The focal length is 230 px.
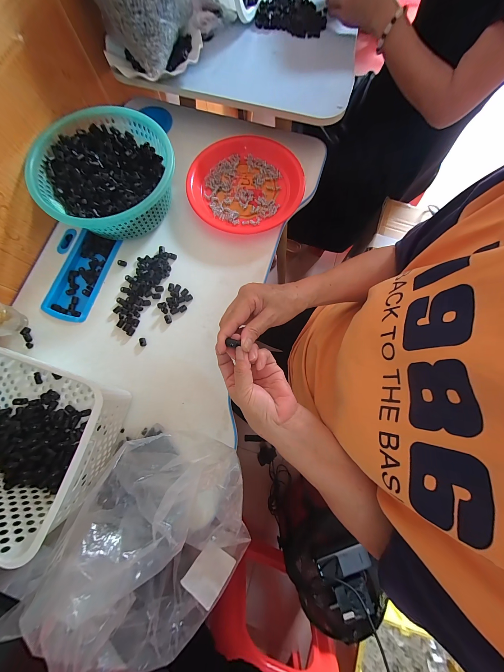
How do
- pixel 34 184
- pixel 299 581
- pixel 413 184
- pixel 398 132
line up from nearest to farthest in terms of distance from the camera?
pixel 34 184
pixel 299 581
pixel 398 132
pixel 413 184

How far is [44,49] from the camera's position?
1.308 feet

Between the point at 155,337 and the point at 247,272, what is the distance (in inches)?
8.34

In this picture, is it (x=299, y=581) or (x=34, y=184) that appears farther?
(x=299, y=581)

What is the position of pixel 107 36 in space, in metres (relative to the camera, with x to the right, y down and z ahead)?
(-0.299, -0.620, 0.474)

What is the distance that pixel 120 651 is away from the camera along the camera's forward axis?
237mm

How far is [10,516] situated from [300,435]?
40.3 cm

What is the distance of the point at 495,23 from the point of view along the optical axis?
393 mm

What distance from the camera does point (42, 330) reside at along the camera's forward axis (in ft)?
1.425

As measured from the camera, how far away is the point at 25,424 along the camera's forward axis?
38.0 cm

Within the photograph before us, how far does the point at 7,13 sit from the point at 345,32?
62.7cm

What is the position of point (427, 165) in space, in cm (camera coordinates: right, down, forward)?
(54.4, -53.0, 70.9)

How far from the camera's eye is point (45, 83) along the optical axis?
41.3cm

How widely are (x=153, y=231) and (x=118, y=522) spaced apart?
458mm

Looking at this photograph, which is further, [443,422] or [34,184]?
[34,184]

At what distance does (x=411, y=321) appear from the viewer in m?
0.211

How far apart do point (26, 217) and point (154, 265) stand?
0.256 metres

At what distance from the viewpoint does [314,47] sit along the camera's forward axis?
0.516m

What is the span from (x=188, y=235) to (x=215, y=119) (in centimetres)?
33.8

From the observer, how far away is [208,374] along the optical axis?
404 millimetres

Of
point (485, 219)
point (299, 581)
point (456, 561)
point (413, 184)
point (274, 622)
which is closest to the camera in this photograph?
point (456, 561)

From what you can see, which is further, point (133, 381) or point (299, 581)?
point (299, 581)

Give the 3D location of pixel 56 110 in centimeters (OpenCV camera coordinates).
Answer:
(-37.2, -43.0, 43.6)
